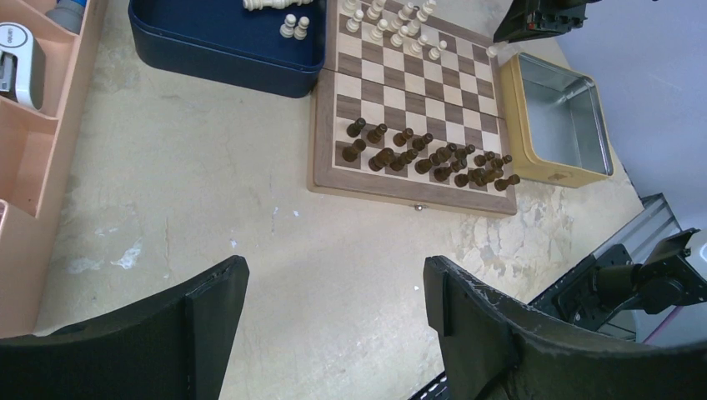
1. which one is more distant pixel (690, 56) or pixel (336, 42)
pixel (690, 56)
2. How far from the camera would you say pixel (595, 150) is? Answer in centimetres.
about 57.4 centimetres
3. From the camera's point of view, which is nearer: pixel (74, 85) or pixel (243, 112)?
pixel (74, 85)
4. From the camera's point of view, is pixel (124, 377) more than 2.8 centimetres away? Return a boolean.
true
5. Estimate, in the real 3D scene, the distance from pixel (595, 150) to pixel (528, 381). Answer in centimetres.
about 63.0 centimetres
